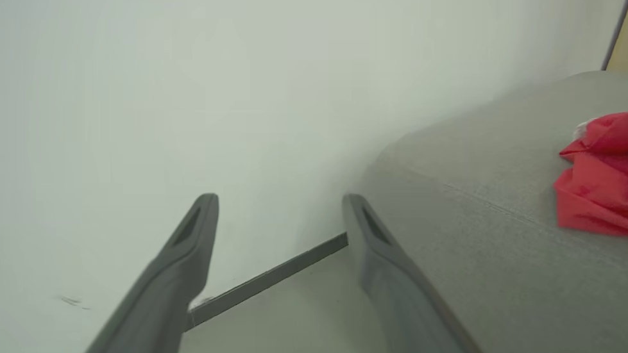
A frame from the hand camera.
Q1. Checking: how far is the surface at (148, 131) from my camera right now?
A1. 39.9 cm

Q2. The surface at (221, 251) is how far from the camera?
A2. 56.0 cm

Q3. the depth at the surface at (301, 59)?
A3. 49.2 cm

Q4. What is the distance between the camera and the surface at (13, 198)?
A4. 33.5 cm

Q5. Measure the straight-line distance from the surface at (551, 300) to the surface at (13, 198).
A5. 60.9 cm

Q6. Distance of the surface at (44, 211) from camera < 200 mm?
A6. no

